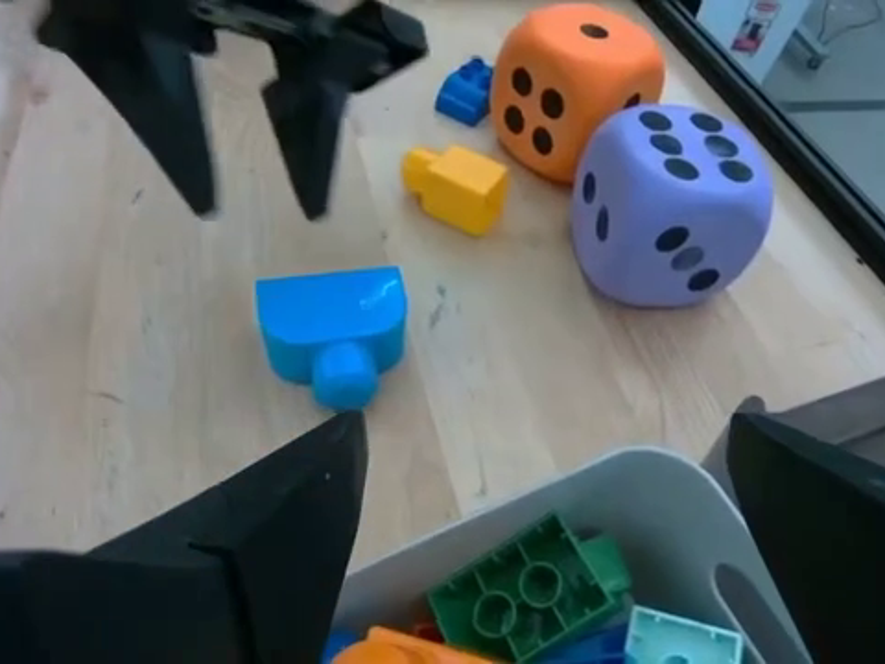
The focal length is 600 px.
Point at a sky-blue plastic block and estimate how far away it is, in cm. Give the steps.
Pixel: (334, 312)
Edges: (266, 348), (404, 334)
Size in pixels = sqrt((404 - 266)^2 + (348 - 334)^2) = 139 px
Actual size ≈ 5.7 cm
Depth = focal length * actual size / size in pixels = 600 * 5.7 / 139 = 24.6 cm
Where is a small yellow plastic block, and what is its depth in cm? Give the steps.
Pixel: (458, 181)
Edges: (404, 162), (502, 206)
Size in pixels = sqrt((502 - 404)^2 + (206 - 162)^2) = 107 px
Actual size ≈ 5.9 cm
Depth = focal length * actual size / size in pixels = 600 * 5.9 / 107 = 33.1 cm
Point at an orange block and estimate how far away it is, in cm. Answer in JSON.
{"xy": [579, 61], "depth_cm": 32.2}
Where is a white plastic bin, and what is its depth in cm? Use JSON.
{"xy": [642, 497], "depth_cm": 19.3}
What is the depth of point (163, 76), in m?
0.192
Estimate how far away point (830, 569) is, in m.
0.079
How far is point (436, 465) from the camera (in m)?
0.249
